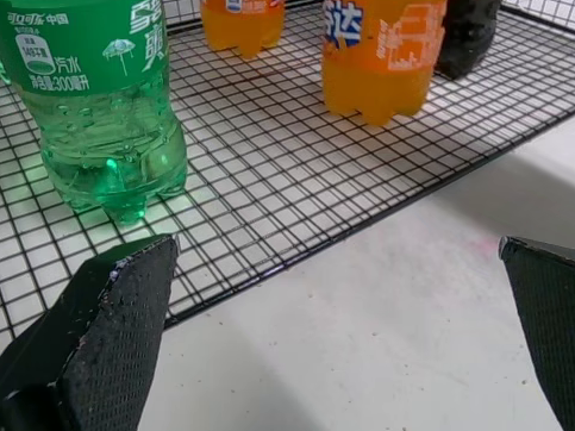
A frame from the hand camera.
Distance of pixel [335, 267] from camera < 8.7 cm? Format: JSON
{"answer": false}

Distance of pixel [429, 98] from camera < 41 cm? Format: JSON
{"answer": true}

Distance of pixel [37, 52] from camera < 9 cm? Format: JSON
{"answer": false}

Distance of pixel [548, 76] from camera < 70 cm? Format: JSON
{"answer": true}

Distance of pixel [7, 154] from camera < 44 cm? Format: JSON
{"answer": true}

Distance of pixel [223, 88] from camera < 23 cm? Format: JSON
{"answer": false}

